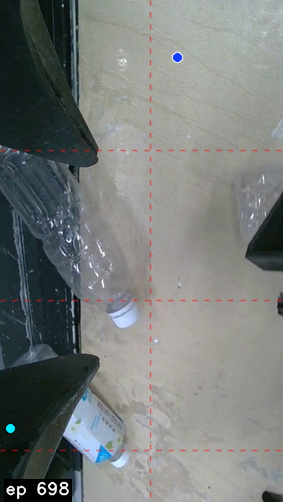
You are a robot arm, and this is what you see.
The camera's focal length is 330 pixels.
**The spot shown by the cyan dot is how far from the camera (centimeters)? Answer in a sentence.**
Judging by eye, the spot shown by the cyan dot is 7.6 centimetres from the camera.

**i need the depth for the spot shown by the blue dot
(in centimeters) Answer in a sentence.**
The camera sees the spot shown by the blue dot at a depth of 26.9 centimetres.

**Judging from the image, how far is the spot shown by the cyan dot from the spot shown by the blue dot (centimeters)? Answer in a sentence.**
The real-world distance between the spot shown by the cyan dot and the spot shown by the blue dot is approximately 28.2 centimetres.

